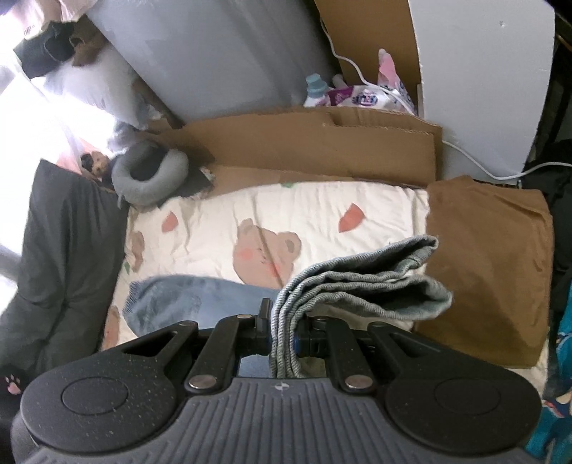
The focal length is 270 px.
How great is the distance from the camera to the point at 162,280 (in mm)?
692

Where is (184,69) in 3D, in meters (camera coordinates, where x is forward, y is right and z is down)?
(0.567, -0.281, -0.475)

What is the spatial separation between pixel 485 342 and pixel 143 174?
3.656ft

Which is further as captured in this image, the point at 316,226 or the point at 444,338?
the point at 316,226

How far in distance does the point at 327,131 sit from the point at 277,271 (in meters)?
0.350

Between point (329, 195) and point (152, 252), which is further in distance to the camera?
point (152, 252)

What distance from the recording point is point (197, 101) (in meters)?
0.676

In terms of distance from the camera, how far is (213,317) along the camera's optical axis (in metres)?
0.632

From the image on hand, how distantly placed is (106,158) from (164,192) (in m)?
0.323

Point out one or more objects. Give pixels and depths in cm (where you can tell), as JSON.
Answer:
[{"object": "grey neck pillow", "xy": [150, 175], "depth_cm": 87.4}, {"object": "stacked leg hems", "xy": [357, 282]}, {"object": "folded brown cloth", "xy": [489, 257], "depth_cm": 35.2}, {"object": "sheet", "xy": [286, 211], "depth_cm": 71.5}, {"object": "dark grey cushion", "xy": [64, 257], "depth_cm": 68.7}]

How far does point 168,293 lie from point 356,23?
2.993ft

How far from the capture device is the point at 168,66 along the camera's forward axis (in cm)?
56.4

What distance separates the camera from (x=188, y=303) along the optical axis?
0.663 m

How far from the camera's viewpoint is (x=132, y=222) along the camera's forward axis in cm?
89.4

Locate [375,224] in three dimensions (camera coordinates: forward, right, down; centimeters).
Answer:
(59.1, 20.4, -4.6)

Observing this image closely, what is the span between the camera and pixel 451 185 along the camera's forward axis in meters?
0.427

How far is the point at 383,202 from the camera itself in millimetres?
601
